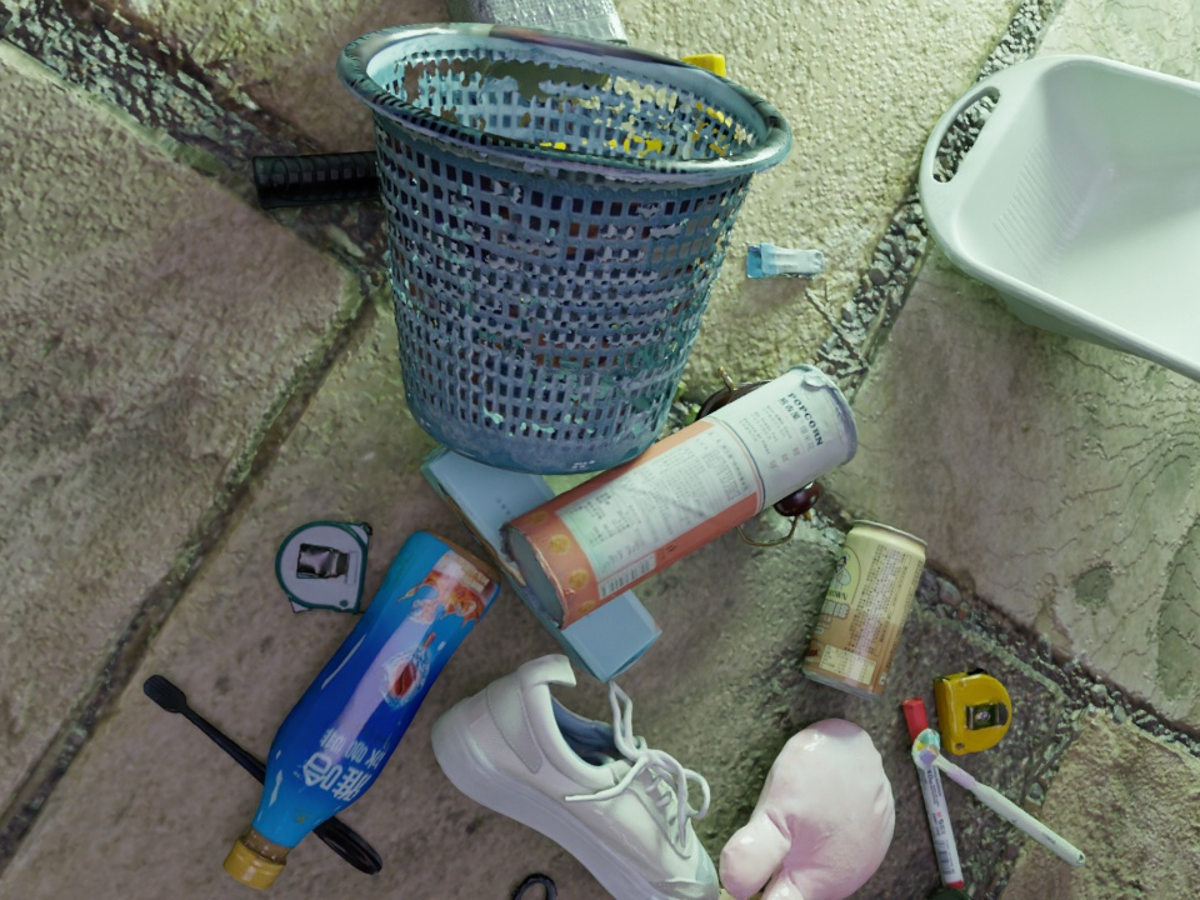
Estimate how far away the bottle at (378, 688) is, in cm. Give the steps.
Opposite edges: (463, 549), (242, 881)
Real span across the line of sight ≈ 23.5 cm
Apparent span = sqrt((463 - 242)^2 + (881 - 549)^2) = 399 px
Focal length ≈ 1150 px
Depth = focal length * real span / apparent span = 1150 * 23.5 / 399 = 67.7 cm
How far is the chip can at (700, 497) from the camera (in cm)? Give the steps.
Opposite edges: (526, 580), (843, 395)
Real span across the line of sight ≈ 21.8 cm
Apparent span = sqrt((843 - 526)^2 + (580 - 395)^2) = 367 px
Depth = focal length * real span / apparent span = 1150 * 21.8 / 367 = 68.3 cm
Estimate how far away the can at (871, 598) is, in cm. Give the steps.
Opposite edges: (892, 527), (838, 688)
Real span across the line of sight ≈ 11.9 cm
Apparent span = sqrt((892 - 838)^2 + (688 - 527)^2) = 170 px
Depth = focal length * real span / apparent span = 1150 * 11.9 / 170 = 80.5 cm
